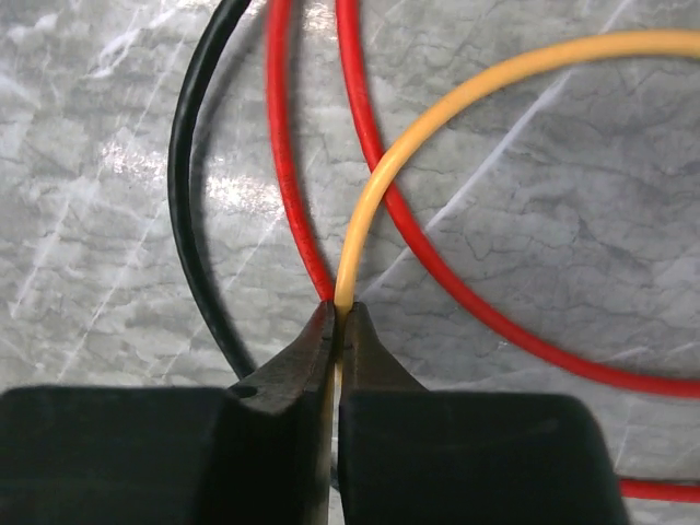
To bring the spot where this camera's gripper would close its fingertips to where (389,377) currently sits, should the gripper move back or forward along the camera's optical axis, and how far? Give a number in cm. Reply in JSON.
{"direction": "back", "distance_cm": 6.6}

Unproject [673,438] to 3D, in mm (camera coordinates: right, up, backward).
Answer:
(116, -65, -157)

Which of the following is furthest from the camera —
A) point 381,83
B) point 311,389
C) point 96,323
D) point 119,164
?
point 96,323

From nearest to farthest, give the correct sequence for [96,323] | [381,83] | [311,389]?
[311,389], [381,83], [96,323]

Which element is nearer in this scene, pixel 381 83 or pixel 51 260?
pixel 381 83

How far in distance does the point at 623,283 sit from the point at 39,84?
200 millimetres

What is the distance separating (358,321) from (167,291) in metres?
0.08

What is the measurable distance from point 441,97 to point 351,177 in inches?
1.40

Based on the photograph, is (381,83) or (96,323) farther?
(96,323)

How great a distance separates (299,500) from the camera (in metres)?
0.07

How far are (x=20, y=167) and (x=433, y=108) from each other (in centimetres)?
14.4

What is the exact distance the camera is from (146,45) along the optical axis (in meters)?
0.13

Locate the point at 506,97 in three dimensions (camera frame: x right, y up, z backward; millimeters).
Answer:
(42, 46, -122)

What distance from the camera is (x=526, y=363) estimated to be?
15.3 cm

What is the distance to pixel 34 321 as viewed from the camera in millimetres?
176

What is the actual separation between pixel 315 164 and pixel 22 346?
15.4 cm

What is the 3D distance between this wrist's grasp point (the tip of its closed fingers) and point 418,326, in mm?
27

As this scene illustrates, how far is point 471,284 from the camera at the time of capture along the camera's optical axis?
0.474ft

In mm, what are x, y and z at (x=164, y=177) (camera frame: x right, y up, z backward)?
(-65, 28, -145)

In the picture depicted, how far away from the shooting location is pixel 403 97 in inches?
4.93

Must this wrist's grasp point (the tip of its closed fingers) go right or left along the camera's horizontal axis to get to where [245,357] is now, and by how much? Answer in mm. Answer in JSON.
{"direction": "left", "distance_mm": 39}

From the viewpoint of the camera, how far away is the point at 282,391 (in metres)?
0.08

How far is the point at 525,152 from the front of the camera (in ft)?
0.41

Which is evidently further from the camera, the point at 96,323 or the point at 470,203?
the point at 96,323

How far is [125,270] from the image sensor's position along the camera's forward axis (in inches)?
6.34

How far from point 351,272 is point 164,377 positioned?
0.327ft

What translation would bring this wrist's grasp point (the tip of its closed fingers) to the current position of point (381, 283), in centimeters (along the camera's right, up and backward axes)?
(1.3, 1.0, 0.0)
